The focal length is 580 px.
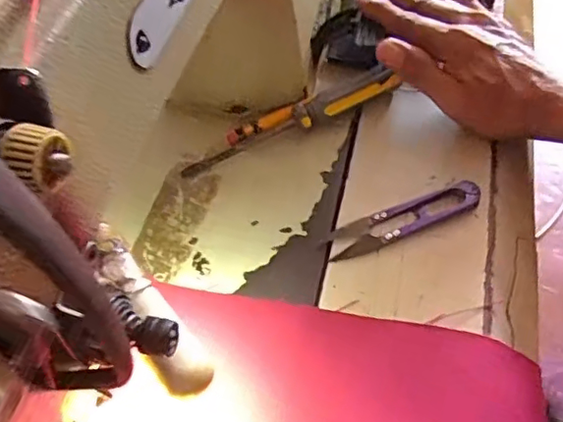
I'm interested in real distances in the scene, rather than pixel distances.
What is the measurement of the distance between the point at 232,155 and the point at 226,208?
0.142ft

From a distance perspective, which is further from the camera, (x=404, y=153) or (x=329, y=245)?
(x=404, y=153)

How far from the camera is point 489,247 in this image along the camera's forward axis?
1.110 ft

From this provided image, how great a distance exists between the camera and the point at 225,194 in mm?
386

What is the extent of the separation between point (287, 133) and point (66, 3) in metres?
0.251

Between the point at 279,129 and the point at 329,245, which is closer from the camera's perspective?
the point at 329,245

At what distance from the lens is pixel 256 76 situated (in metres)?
0.409

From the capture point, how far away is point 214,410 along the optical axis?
0.956ft

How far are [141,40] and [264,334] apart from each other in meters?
0.177

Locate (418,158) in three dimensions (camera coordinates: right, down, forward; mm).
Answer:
(100, -38, 421)

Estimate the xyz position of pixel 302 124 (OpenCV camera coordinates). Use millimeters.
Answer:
(14, -60, 404)

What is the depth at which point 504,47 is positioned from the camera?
0.369 metres

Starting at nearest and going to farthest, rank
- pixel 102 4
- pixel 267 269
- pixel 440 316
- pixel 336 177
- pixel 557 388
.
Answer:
pixel 102 4
pixel 440 316
pixel 267 269
pixel 336 177
pixel 557 388

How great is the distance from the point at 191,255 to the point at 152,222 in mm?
38

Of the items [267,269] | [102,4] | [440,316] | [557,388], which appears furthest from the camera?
[557,388]

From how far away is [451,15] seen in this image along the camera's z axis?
386mm

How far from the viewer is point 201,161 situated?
40.3 centimetres

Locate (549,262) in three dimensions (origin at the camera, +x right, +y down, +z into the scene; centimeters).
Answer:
(56.7, 10.9, 120.0)

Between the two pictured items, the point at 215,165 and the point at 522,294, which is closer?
the point at 522,294

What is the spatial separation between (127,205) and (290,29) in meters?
0.158

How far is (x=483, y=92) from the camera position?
364mm

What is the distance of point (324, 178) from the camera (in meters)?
0.387
